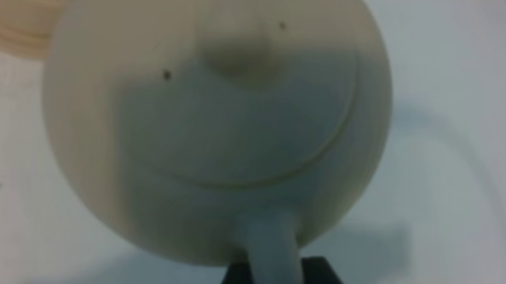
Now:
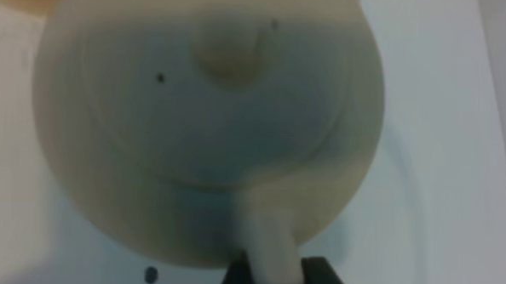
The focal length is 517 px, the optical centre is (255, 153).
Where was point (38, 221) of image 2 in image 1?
[87, 220]
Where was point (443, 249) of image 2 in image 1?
[493, 190]
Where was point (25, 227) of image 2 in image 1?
[77, 227]
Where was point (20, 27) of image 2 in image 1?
[41, 68]
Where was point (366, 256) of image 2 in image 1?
[407, 209]
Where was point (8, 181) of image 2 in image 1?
[56, 192]
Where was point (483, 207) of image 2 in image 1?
out of view
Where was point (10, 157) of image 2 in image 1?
[54, 173]
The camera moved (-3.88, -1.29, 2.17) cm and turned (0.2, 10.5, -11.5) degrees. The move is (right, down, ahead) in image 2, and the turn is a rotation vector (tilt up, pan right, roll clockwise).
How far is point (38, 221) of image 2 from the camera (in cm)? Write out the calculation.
In image 1: (87, 220)
Lens distortion: small
Without the rotation = (87, 220) rotated by (-0.2, -10.5, 11.5) degrees = (-37, 180)
Shift in x = -37 - 38 = -75 px
Pixels from centre = -37 - 255 = -292 px
Depth = (focal length * move right - pixels from centre * move ahead) / shift = (517 * (-3.88) - (-292) * 2.17) / (-75) = (-2005.96 - (-633.64)) / (-75) = -1372.32 / (-75) = 18.3 cm
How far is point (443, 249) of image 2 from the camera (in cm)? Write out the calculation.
In image 1: (493, 190)
Lens distortion: small
Without the rotation = (493, 190) rotated by (-0.2, -10.5, 11.5) degrees = (375, 224)
Shift in x = 375 - 443 = -68 px
Pixels from centre = 375 - 255 = 120 px
Depth = (focal length * move right - pixels from centre * move ahead) / shift = (517 * (-3.88) - 120 * 2.17) / (-68) = (-2005.96 - 260.4) / (-68) = -2266.36 / (-68) = 33.3 cm
